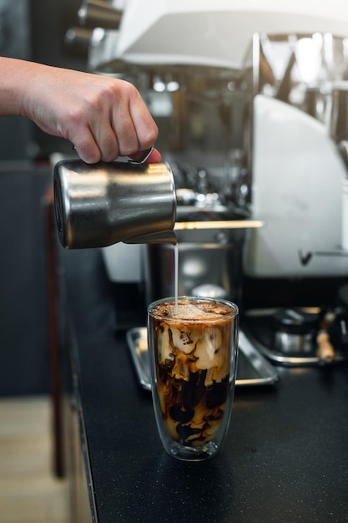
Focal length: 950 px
Query: the glass tumbler in background at column 193, row 372 how wide
Result: 7.3 cm
Query: What's the camera's distance to the metal drip tray at column 245, row 362?
Result: 105.5 cm
Query: Based on this photo, what's the distance between the glass tumbler in background at column 193, row 372 and the stainless steel milk pitcher at column 113, row 203?
Result: 16.1 cm
Query: How long is the stainless steel milk pitcher at column 113, row 203 in reality?
Result: 10.6 cm
Query: What's the camera depth reading for the glass tumbler in background at column 193, row 372?
Result: 81.6 cm
